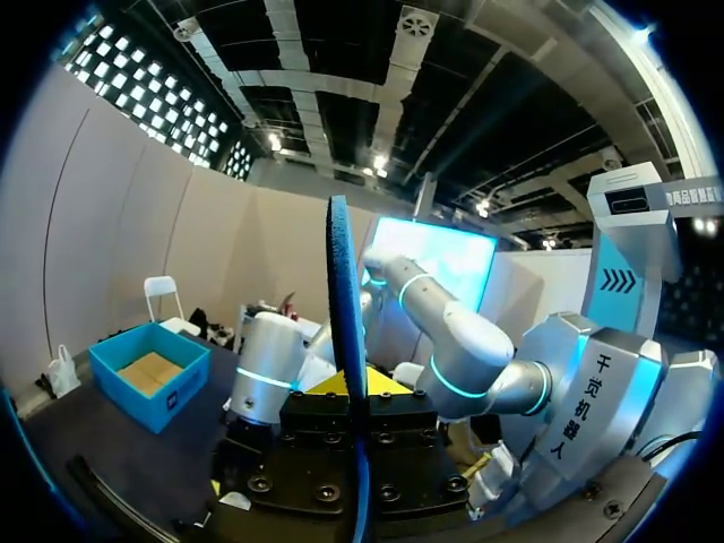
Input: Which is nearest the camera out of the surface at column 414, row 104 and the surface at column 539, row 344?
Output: surface at column 539, row 344
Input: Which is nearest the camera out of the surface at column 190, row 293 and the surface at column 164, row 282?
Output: surface at column 164, row 282
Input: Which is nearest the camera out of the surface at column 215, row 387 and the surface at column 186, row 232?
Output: surface at column 215, row 387
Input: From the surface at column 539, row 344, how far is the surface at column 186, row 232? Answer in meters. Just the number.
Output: 2.85
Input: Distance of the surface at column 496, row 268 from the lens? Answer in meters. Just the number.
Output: 2.23
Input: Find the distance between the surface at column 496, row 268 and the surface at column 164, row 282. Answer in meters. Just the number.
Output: 3.17
